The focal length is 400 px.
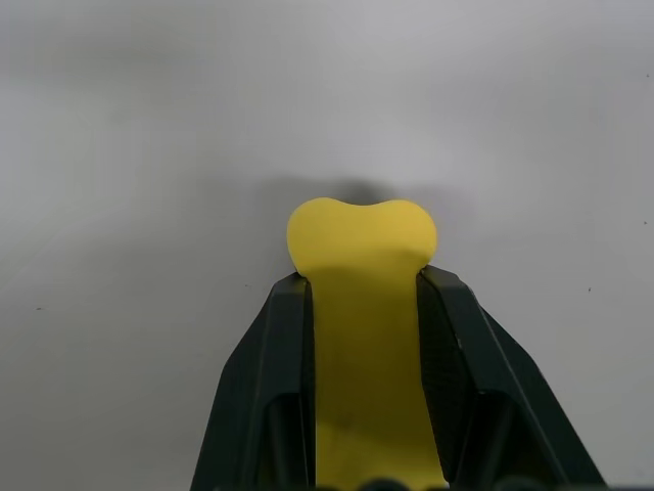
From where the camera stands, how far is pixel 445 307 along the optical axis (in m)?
0.074

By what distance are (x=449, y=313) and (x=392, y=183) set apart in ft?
0.180

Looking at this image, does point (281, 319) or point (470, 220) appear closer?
point (281, 319)

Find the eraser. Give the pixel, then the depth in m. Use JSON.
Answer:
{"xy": [362, 306], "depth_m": 0.087}

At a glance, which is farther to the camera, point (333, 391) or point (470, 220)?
point (470, 220)

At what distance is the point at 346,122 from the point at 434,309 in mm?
64

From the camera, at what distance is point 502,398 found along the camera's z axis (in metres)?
0.060

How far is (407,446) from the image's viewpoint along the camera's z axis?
82mm

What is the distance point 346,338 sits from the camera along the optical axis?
3.40 inches

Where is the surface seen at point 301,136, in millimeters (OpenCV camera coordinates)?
(-6, -31, 117)

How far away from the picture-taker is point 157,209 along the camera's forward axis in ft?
0.369

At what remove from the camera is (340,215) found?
9.0cm

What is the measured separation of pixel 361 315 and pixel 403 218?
0.078ft

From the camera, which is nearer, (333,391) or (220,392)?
(220,392)

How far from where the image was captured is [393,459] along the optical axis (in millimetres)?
82

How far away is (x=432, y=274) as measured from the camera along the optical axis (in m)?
0.086

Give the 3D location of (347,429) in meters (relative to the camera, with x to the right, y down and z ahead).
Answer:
(0.005, 0.038, 0.083)
